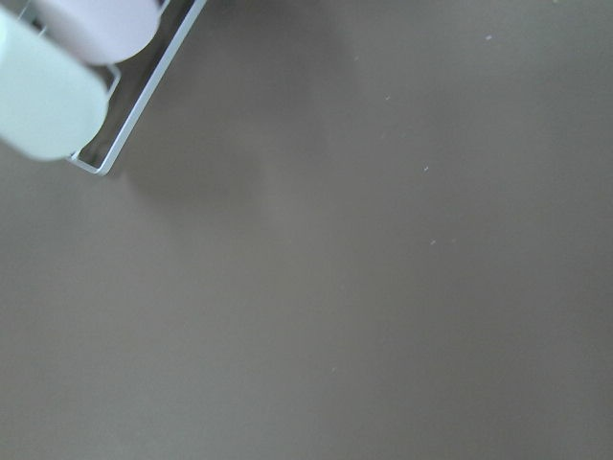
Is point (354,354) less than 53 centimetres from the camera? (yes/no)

yes

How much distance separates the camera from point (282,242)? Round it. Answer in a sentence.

Judging by eye, point (282,242) is 39 centimetres from the camera.

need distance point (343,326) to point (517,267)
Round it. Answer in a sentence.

The segment joining point (343,326) and point (517,267) has a length of 16 centimetres.

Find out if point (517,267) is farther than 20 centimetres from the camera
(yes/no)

yes

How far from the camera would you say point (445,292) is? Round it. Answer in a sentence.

The z-distance from the camera to point (445,292) is 39 centimetres.

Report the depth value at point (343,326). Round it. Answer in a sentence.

The distance between the lens and point (343,326) is 39 centimetres.

